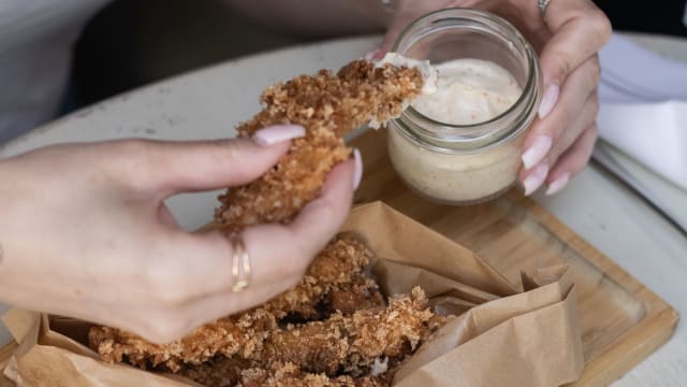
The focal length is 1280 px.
Which has the bigger maximum extent, the gold ring near 239,264 or the glass jar near 469,144?
=> the glass jar
Tell me how wide the glass jar near 469,144 is.
=> 5.8 centimeters
How far does the glass jar near 469,144 lie from the point of view of this shot?
=> 58.1 centimeters
